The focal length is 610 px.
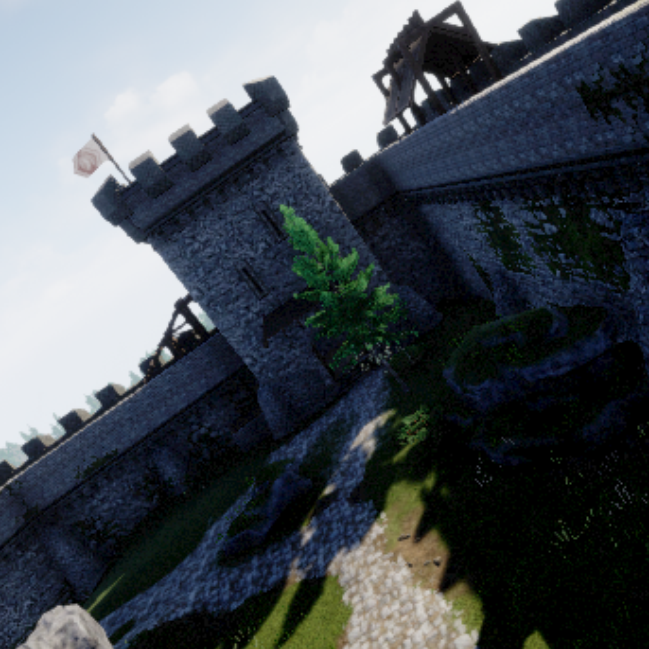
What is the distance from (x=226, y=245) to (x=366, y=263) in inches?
320

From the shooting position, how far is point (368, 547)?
811 inches

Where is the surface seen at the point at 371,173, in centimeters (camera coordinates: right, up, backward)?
(306, 946, -3749)

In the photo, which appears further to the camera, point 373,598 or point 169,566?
point 169,566

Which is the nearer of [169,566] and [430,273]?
[169,566]

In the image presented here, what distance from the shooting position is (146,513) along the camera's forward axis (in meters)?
41.4

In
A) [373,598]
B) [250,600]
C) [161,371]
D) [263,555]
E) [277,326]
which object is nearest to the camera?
[373,598]

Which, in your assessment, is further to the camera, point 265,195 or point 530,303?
point 265,195

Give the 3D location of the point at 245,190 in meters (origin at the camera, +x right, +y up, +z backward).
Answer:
(-4.32, 7.61, -34.77)

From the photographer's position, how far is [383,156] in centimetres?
3464

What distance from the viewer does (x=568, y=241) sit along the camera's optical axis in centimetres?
1993

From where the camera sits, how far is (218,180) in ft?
112

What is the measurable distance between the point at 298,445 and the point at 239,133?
17.2 metres

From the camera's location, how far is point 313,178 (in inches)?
1377

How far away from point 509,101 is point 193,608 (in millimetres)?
21144

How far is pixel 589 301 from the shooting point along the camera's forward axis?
851 inches

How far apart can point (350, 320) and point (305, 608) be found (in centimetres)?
1188

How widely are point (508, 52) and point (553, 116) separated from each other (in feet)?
35.4

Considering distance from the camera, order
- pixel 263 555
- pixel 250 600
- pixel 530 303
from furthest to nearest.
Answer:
1. pixel 530 303
2. pixel 263 555
3. pixel 250 600

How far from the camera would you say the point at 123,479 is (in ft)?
134

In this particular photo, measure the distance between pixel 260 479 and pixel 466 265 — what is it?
1744 cm

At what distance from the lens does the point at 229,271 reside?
117 ft

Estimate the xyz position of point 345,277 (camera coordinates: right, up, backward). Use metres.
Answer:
(1.05, 2.20, -27.66)
